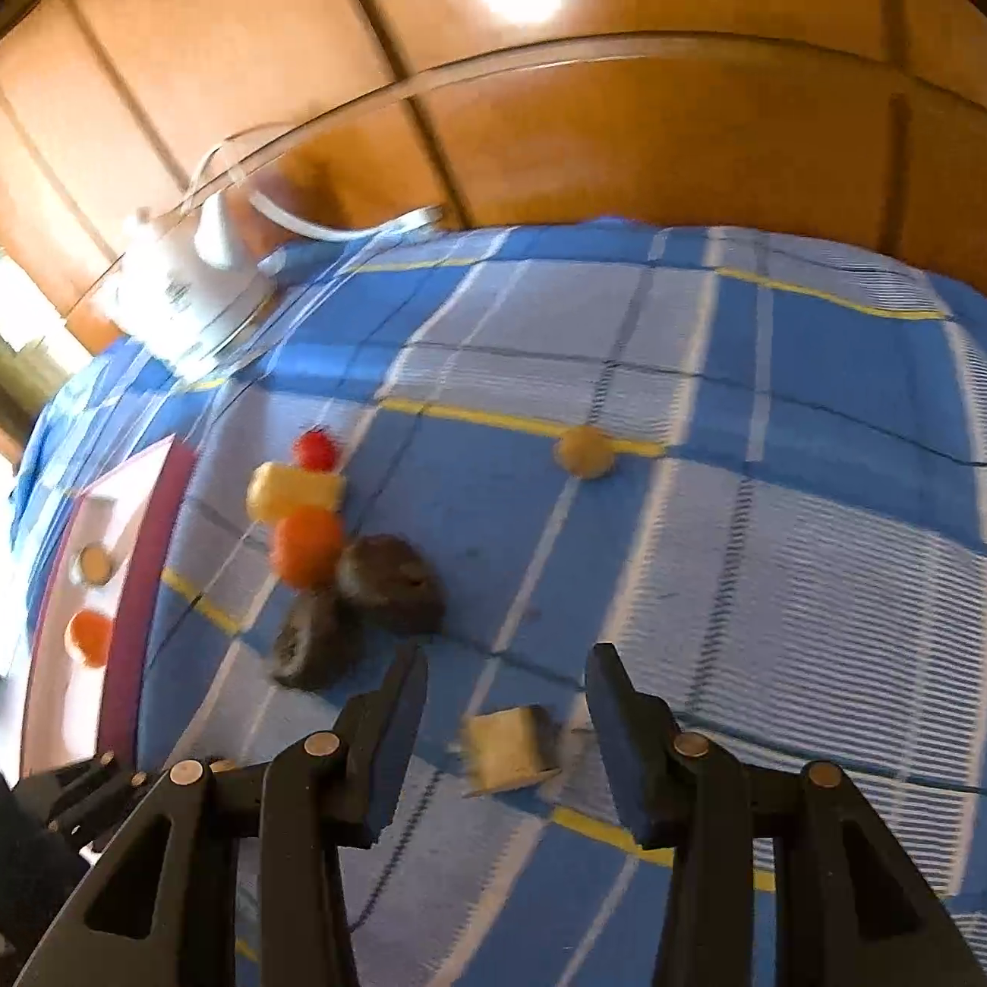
Suppose the picture is rotated 270 degrees counterclockwise. Is the red tomato at (314,450) then in the top or bottom half?
Answer:
Top.
Would a gripper entering from the right border of the photo reach the red tomato at (314,450) sooner than one entering from the left border?
Answer:
No.
